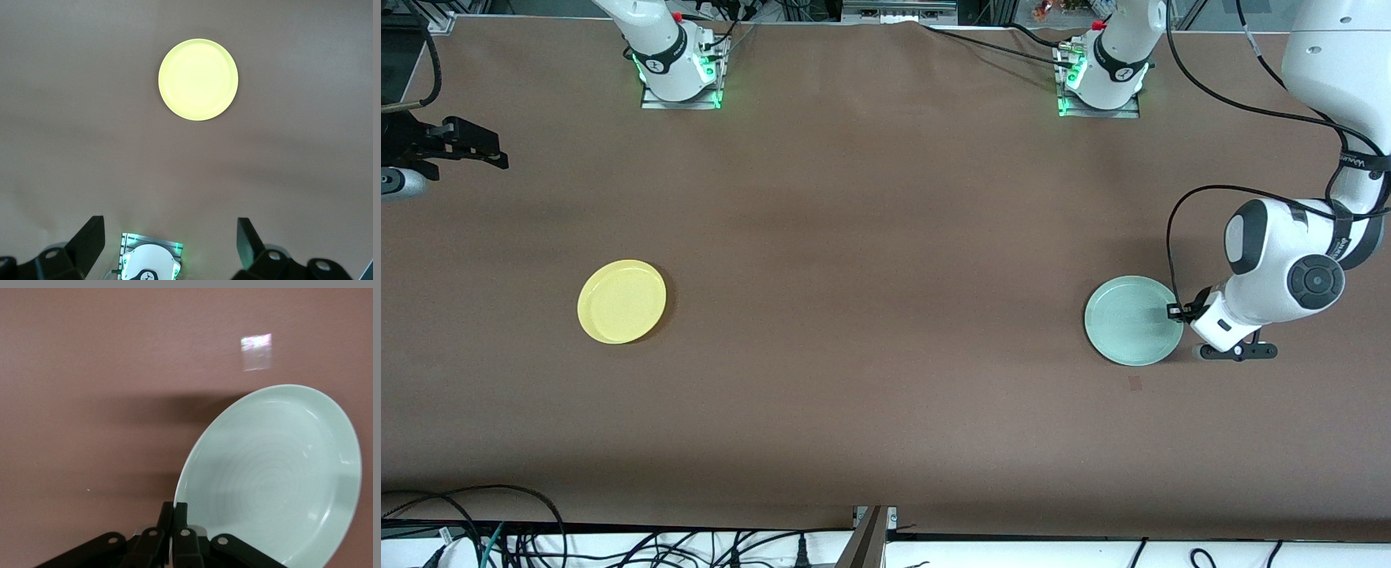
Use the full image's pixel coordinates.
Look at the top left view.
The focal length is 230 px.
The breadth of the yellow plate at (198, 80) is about 188 millimetres.
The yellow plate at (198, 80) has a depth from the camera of 536 millimetres.
